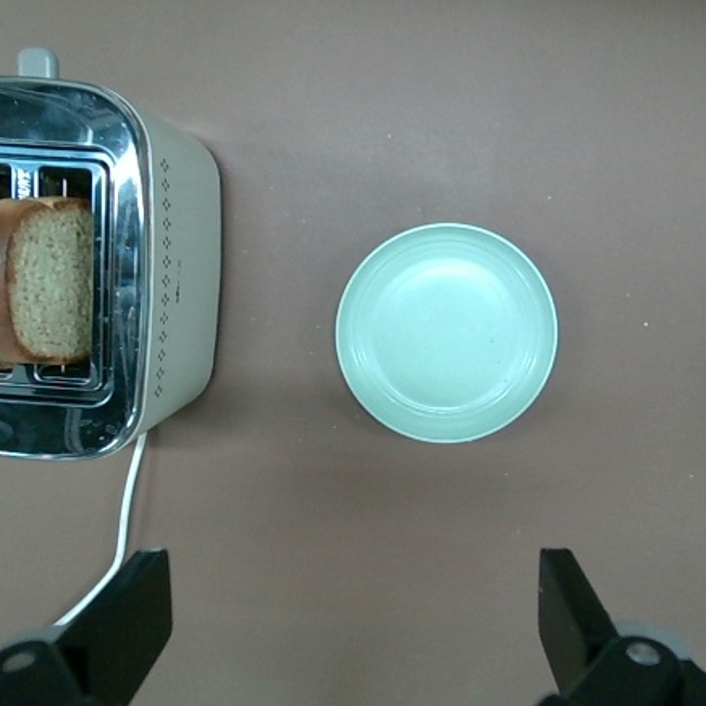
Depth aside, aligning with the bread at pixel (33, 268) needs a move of 20.9 centimetres to the left and 7.7 centimetres up.
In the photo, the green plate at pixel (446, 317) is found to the right of the gripper.
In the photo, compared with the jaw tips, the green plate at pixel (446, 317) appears higher.
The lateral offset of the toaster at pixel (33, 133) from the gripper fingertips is 21.9 centimetres to the left.
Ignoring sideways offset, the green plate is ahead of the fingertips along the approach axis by 41.9 centimetres.
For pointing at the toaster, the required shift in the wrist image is up.
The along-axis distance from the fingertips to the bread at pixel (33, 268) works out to 21.8 centimetres.
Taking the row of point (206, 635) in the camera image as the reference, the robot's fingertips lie above it.
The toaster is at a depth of 39.1 centimetres.
